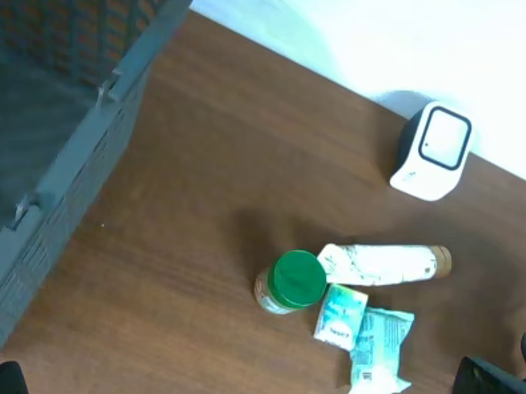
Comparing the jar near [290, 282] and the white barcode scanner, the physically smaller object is the jar.
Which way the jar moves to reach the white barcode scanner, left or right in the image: right.
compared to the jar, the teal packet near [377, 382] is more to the right in this shot.
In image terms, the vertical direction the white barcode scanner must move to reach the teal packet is down.
